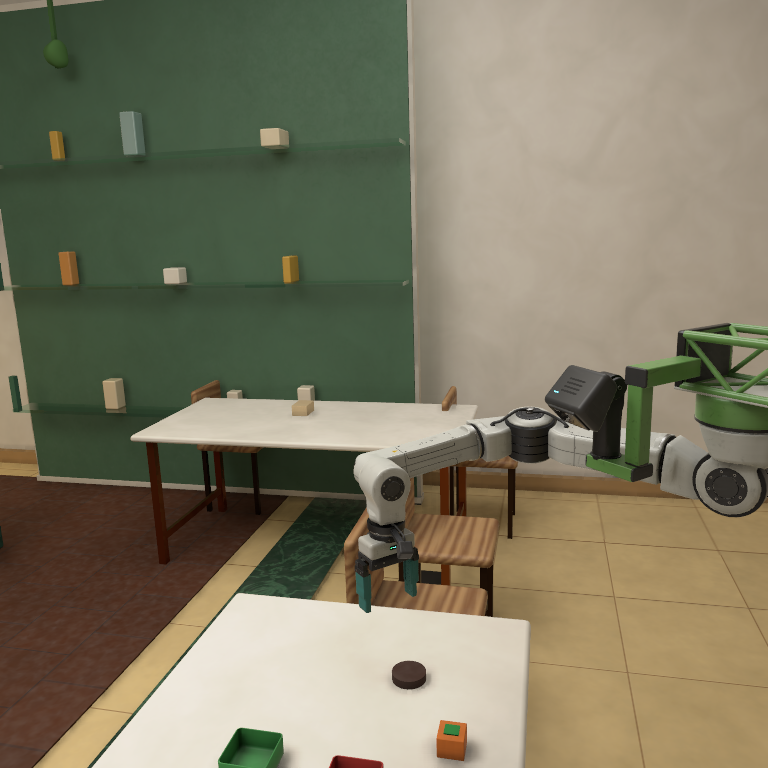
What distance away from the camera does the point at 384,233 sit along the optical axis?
4211 mm

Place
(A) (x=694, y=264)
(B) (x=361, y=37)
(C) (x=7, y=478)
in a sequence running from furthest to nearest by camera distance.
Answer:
(C) (x=7, y=478) > (A) (x=694, y=264) > (B) (x=361, y=37)

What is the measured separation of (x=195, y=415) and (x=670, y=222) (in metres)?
3.076

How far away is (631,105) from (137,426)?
383.7cm

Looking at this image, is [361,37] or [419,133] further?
[419,133]

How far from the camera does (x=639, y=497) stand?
4.589 meters

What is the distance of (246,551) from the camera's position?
157.18 inches

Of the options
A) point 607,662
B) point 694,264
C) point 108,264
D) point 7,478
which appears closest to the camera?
point 607,662

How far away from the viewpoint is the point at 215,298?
4553 mm

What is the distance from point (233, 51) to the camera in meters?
4.171

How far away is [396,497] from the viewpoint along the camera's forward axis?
1.223m

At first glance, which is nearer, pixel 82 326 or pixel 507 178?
pixel 507 178

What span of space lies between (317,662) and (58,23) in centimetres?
440.2

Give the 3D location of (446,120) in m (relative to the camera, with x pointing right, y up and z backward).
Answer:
(0.395, 1.667, -4.406)

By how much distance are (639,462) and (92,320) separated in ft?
14.596

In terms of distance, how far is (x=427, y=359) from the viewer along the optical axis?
4779 millimetres

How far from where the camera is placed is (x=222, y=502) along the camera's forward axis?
4.518m

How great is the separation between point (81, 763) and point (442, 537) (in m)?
1.572

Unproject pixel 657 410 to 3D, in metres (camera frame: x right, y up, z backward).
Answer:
(1.772, -0.172, -4.512)

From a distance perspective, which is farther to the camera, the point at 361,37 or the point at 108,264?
the point at 108,264

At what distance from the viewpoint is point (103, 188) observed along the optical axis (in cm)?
455.7

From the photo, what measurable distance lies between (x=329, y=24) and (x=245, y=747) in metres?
3.826

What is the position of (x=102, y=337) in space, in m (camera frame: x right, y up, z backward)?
(-1.943, 0.321, -4.807)
